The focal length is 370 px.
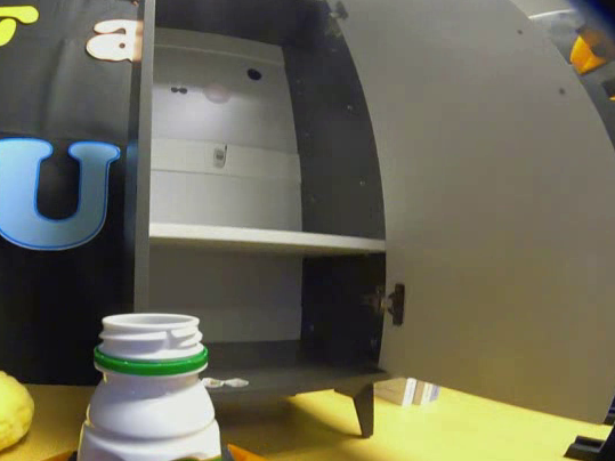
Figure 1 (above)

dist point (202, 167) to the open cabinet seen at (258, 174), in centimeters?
12.2
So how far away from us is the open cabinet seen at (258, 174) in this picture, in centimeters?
76.2
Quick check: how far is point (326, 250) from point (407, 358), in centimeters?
20.8
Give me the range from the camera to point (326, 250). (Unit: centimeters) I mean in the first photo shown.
54.1
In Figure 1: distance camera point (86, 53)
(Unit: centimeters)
80.1
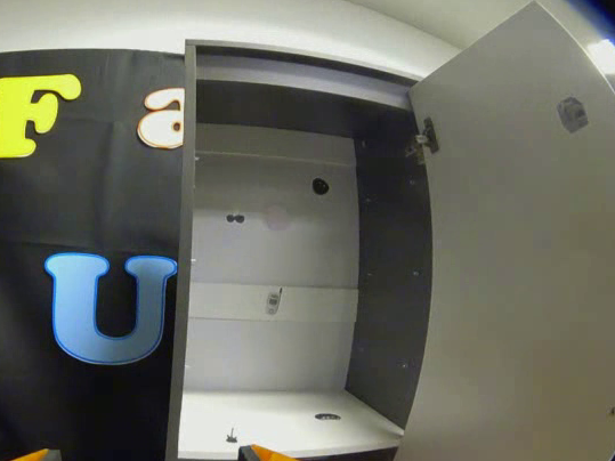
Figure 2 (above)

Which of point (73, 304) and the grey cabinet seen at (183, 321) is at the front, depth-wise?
grey cabinet seen at (183, 321)
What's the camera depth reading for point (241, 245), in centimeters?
71.9
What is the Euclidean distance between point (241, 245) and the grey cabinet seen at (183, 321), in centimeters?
34.3
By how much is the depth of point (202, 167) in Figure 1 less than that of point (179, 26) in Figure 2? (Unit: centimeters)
34.6
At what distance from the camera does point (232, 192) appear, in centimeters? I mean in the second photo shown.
73.1
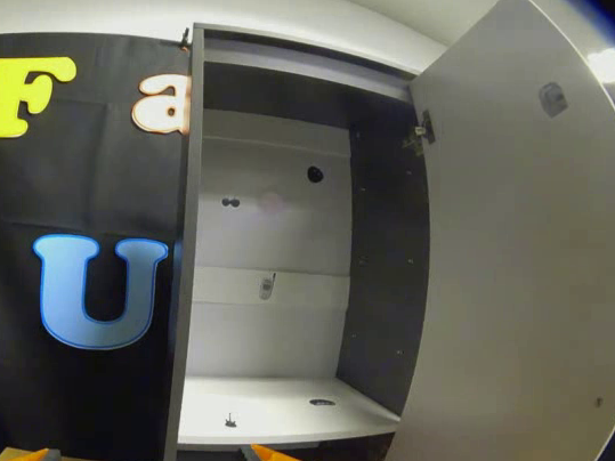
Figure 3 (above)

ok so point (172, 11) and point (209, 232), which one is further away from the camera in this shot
point (172, 11)
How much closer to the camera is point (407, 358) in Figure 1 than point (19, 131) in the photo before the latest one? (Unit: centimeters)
26.3
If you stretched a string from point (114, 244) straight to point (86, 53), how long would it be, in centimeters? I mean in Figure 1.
65.9
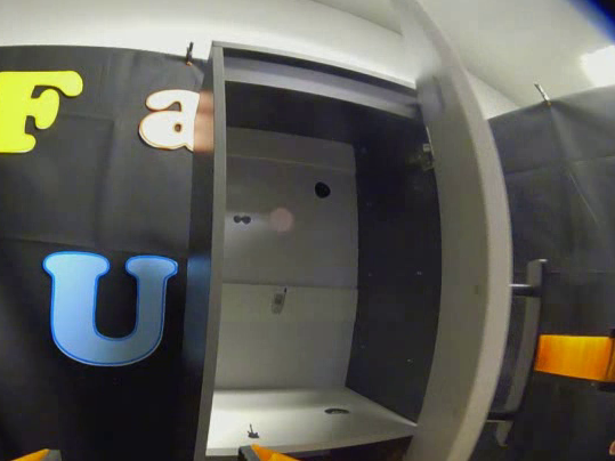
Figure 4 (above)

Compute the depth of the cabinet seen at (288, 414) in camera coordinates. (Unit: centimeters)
56.3
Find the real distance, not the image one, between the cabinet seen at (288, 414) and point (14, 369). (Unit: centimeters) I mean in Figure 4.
65.3
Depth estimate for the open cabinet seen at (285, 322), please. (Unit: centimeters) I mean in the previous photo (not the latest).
73.5
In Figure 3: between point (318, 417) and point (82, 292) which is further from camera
point (82, 292)
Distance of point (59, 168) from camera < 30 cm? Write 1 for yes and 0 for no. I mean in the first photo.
0
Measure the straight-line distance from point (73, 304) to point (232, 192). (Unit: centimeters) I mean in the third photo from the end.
48.4
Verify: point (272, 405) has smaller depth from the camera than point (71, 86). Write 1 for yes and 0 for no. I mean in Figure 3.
1
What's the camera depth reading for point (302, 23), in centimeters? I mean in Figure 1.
76.0
